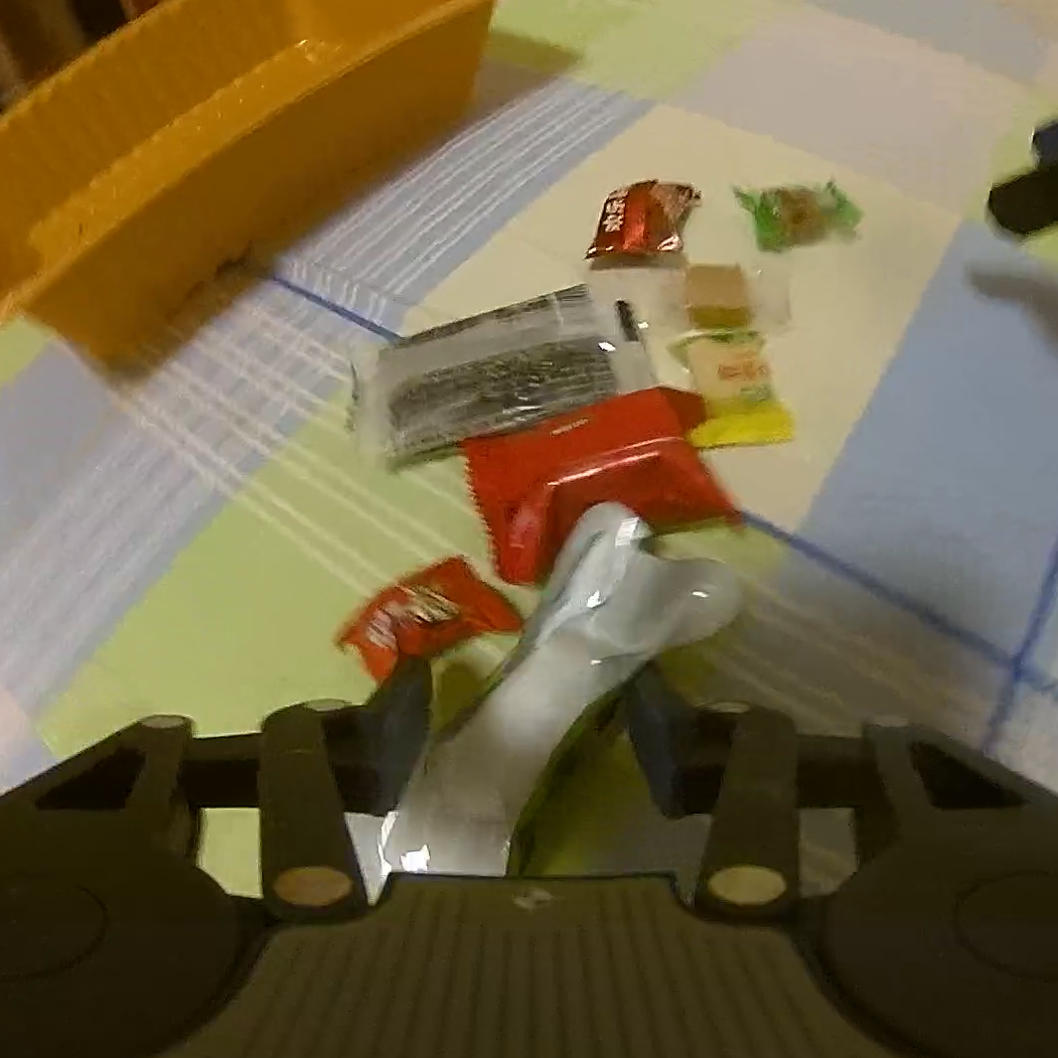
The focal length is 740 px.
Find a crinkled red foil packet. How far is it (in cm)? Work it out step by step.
Position in the image: (625, 450)
Endpoints: (483, 517), (696, 452)
Span in pixels = √((696 − 483)² + (517 − 452)²) = 223 px
True span ≈ 5.6 cm
Distance from the camera = focal length × true span ÷ span in pixels = 740 × 5.6 ÷ 223 = 18.6 cm
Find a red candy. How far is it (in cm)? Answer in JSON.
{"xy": [641, 217], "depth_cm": 24.5}
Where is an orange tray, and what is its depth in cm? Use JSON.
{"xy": [315, 81], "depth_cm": 23.2}
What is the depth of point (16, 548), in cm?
21.8
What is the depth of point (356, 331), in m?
0.252
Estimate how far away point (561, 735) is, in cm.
13.8
